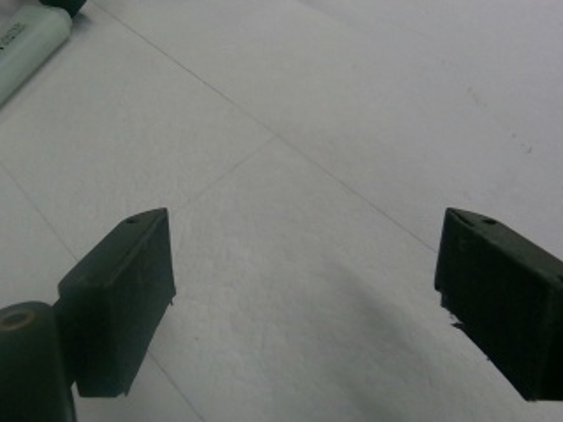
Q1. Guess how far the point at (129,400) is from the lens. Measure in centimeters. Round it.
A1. About 11 centimeters.

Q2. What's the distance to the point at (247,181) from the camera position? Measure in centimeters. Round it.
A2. About 15 centimeters.

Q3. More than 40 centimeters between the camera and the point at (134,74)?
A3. Nope.

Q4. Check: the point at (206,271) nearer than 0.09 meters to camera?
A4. Nope.

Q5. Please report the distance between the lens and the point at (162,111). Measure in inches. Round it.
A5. About 7 inches.

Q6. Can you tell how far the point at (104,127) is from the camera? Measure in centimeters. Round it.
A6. About 17 centimeters.

